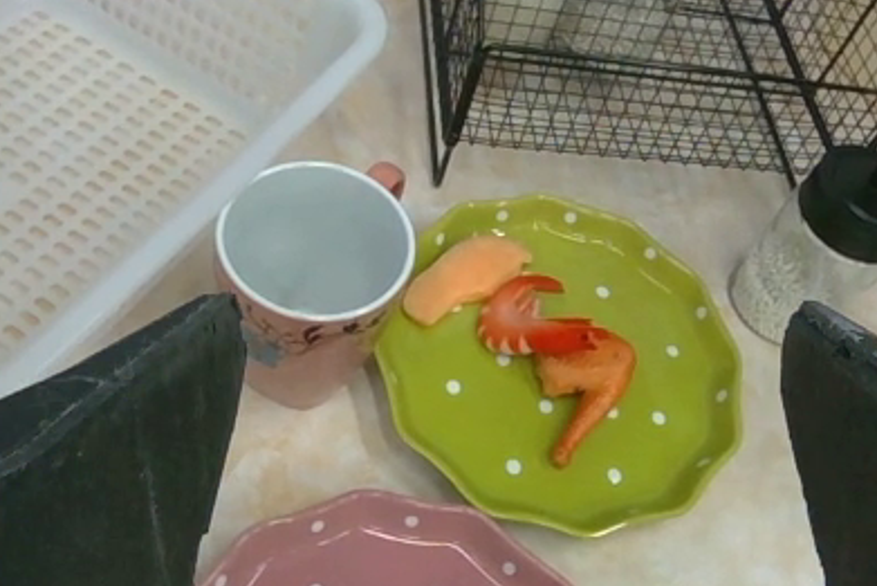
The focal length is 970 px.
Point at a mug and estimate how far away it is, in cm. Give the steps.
Location: (317, 227)
Edges: (315, 162), (315, 405)
Size in pixels = 405 - 162 = 243 px
True size ~ 11.3 cm
Depth = focal length * true size / size in pixels = 970 * 11.3 / 243 = 45.1 cm
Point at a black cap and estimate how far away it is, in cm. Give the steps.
Location: (860, 194)
Edges: (863, 149), (863, 261)
Size in pixels = 261 - 149 = 112 px
True size ~ 6.0 cm
Depth = focal length * true size / size in pixels = 970 * 6.0 / 112 = 52.0 cm
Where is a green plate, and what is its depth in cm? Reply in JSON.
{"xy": [476, 418], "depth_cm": 47.3}
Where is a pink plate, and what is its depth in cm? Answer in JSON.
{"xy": [377, 575], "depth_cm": 41.4}
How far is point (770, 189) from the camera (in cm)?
63.9
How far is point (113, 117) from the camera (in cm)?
53.8
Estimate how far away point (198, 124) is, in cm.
54.9
